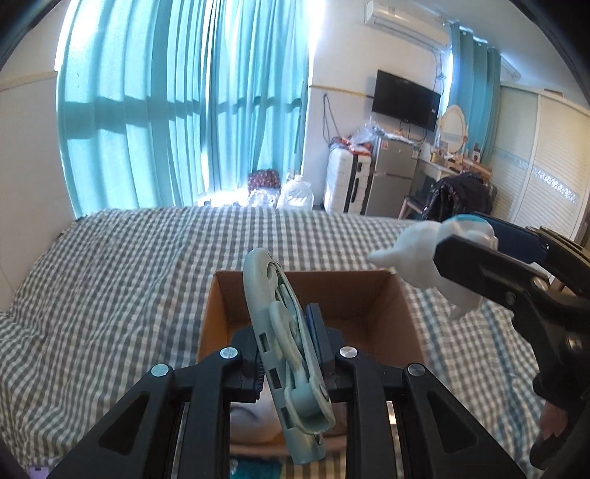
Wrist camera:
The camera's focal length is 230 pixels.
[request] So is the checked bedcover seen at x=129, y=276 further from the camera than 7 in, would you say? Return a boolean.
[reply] True
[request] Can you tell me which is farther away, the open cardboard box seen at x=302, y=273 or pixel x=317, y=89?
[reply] Pixel x=317, y=89 is deeper.
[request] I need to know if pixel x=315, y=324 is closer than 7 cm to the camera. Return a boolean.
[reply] False
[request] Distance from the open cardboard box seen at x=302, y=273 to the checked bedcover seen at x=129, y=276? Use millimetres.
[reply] Straight line: 329 mm.
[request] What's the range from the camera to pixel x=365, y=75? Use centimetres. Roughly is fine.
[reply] About 147 cm from the camera.
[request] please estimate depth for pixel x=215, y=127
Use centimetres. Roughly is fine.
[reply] 178 cm from the camera.
